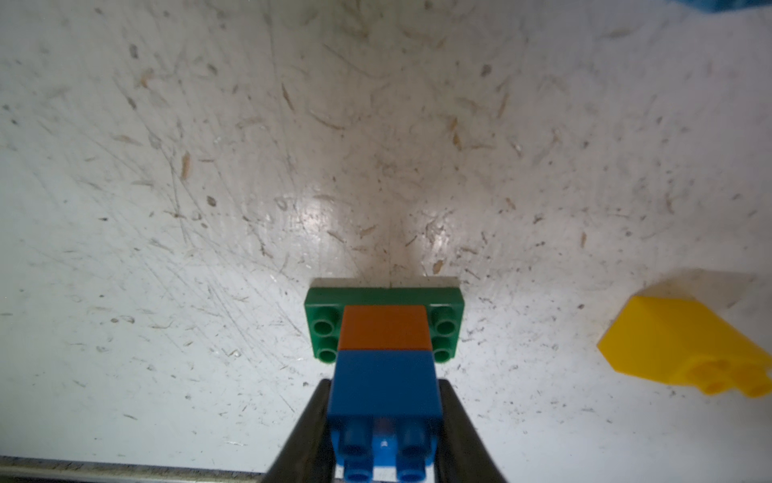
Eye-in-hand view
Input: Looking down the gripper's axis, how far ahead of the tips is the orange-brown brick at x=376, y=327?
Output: 0.008m
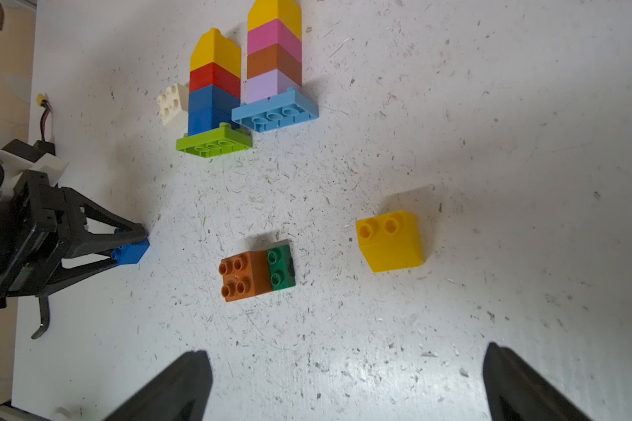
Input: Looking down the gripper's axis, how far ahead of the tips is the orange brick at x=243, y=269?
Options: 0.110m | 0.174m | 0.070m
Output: 0.110m
